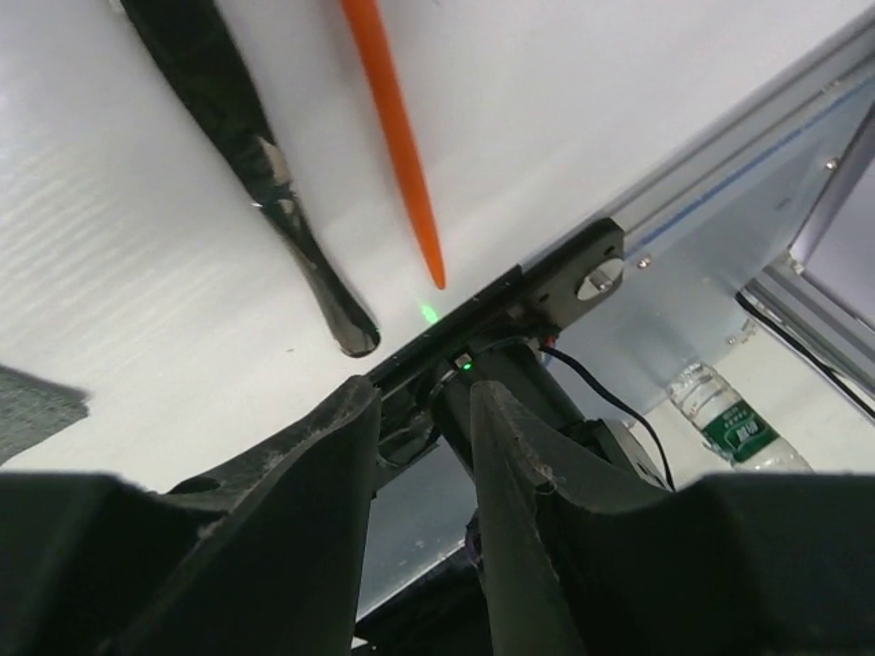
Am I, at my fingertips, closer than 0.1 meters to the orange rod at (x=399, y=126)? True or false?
true
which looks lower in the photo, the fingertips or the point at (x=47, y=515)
the point at (x=47, y=515)
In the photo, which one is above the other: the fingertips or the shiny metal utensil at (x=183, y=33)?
the shiny metal utensil at (x=183, y=33)
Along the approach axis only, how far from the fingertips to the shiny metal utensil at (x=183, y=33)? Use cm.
approx. 2.8 centimeters
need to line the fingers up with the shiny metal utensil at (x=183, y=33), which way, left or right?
left
